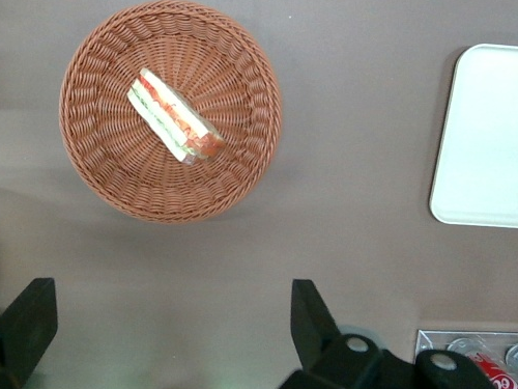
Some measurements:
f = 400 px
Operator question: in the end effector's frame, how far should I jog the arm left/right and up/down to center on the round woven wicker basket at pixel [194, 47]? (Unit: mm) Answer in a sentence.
The in-plane displacement from the gripper axis to the round woven wicker basket at pixel [194, 47] amounts to 3 mm left and 136 mm up.

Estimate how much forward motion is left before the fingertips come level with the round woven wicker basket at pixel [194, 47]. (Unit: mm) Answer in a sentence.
Measured along the approach axis, the fingertips are short of the round woven wicker basket at pixel [194, 47] by 418 mm.

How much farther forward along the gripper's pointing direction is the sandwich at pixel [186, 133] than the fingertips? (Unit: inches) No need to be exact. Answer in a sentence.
Counting only the direction the gripper points, the sandwich at pixel [186, 133] is ahead of the jaw tips by 12 in.

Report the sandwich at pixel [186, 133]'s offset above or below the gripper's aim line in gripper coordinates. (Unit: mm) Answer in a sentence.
In the gripper's frame, the vertical correction needed to align with the sandwich at pixel [186, 133] is 28 mm up.

